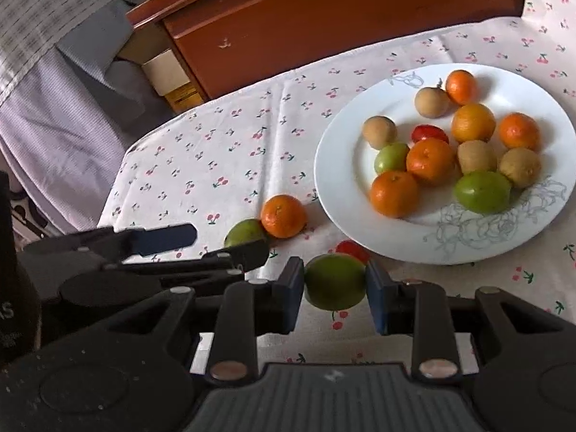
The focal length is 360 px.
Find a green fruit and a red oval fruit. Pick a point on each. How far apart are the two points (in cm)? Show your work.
Green fruit: pixel (482, 191), depth ~ 20.1 cm
Red oval fruit: pixel (423, 131), depth ~ 25.7 cm
Gap in the image plane ~ 4.9 cm
Depth gap = 25.7 - 20.1 = 5.6 cm
Straight-line distance = sqrt(gap in the image plane**2 + depth gap**2) = sqrt(4.9**2 + 5.6**2) = 7.4 cm
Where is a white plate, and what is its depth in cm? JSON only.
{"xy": [442, 232], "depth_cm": 21.2}
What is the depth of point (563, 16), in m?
0.28
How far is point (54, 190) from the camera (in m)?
0.53
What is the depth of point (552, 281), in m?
0.17
